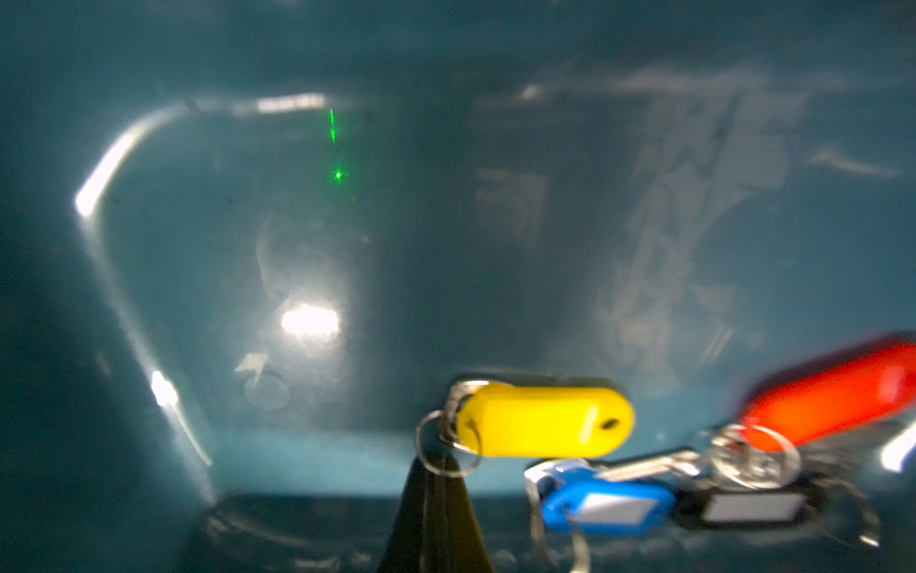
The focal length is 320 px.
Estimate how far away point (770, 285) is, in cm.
7.3
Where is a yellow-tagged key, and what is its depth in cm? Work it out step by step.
Location: (513, 420)
Edge pixels: (456, 419), (634, 422)
Apparent span = √((634 - 456)² + (422 - 419)²) = 178 px
Real span ≈ 4.9 cm
Depth = focal length × real span / apparent span = 320 × 4.9 / 178 = 8.8 cm
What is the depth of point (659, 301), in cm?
7.6
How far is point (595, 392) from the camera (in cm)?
8.6
